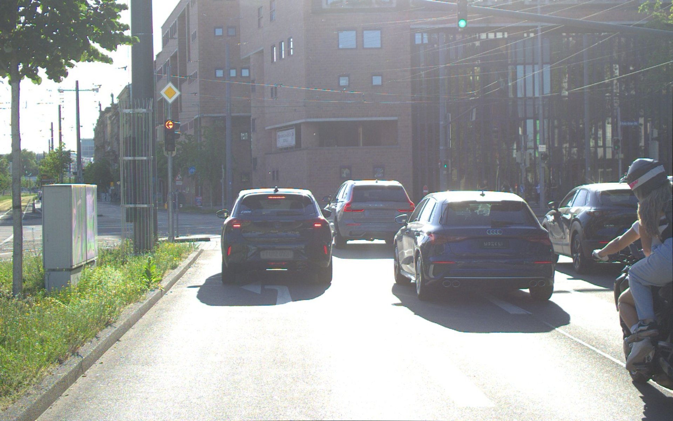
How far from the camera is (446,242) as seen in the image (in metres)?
15.0

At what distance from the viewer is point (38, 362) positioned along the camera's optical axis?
348 inches

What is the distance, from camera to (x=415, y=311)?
1444 centimetres

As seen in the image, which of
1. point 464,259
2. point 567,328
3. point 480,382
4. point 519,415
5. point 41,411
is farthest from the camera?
point 464,259

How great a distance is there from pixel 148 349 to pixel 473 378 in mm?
3186

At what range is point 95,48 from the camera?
13.4m

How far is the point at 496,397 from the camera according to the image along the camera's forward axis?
8836 mm

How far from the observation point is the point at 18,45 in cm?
1286

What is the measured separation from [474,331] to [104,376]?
4.35 meters

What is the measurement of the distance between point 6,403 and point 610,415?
13.0ft

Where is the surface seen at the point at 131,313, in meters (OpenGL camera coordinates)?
(-2.15, -1.12, -12.71)

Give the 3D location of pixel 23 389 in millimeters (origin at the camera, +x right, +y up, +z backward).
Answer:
(-2127, -1246, -8214)

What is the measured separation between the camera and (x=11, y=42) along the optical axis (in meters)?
13.4

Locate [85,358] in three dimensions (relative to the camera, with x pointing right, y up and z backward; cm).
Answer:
(-203, -123, -982)

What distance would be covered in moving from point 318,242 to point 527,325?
5.47 m

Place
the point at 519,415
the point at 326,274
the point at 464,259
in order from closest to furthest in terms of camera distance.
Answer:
the point at 519,415 → the point at 464,259 → the point at 326,274

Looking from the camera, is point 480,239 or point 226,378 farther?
point 480,239

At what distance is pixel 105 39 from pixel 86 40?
0.22 meters

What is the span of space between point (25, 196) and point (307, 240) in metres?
5.59

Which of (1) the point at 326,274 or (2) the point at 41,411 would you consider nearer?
(2) the point at 41,411

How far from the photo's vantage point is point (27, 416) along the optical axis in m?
7.43

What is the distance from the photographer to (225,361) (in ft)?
34.0

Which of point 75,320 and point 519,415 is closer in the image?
point 519,415
